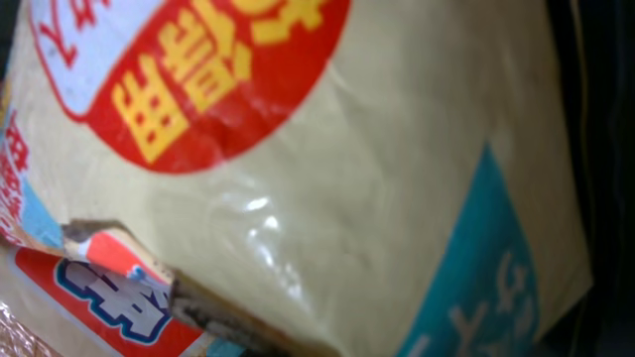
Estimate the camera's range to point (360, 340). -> 2.2 inches
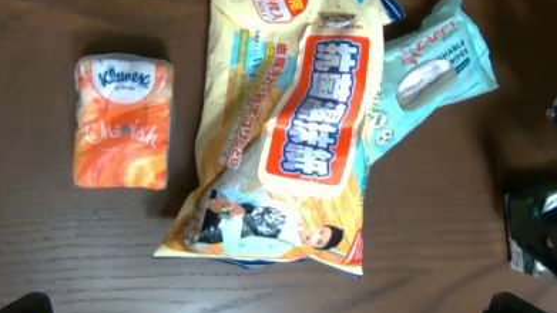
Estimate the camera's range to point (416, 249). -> 14.3 inches
